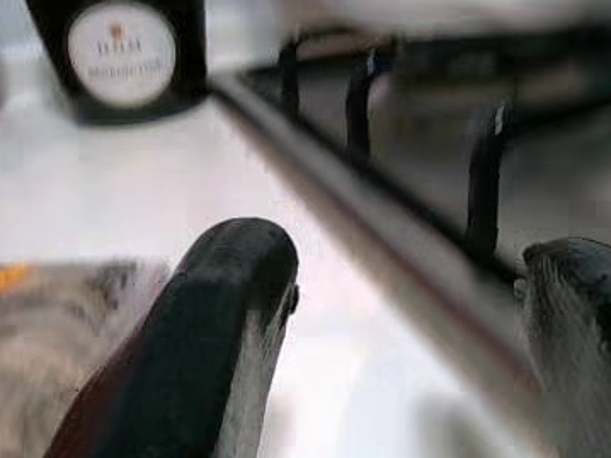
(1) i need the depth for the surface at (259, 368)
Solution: approximately 3.2 inches
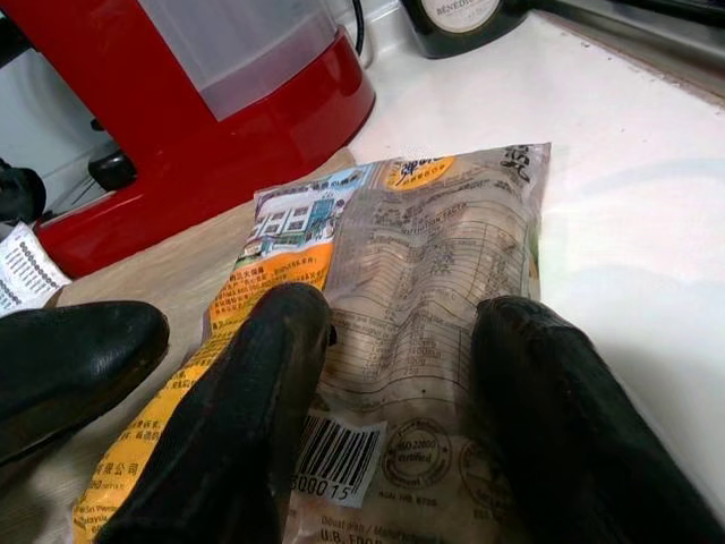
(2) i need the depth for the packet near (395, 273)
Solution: approximately 5.2 inches
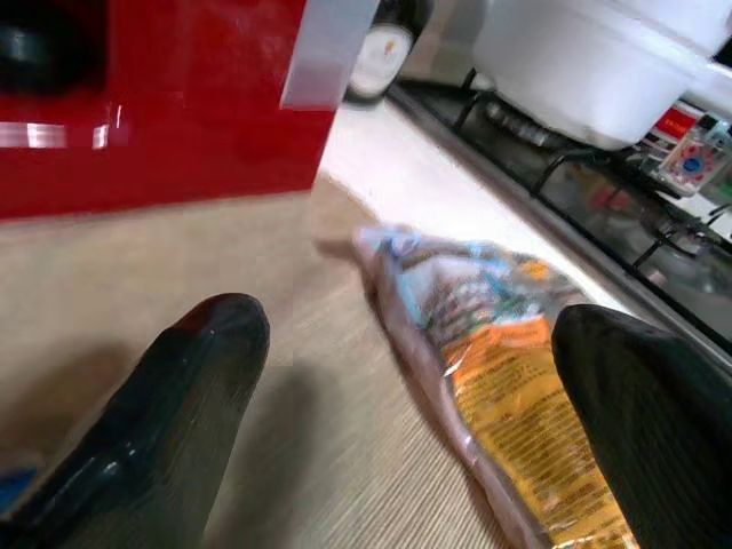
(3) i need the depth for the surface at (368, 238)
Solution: approximately 9.3 inches
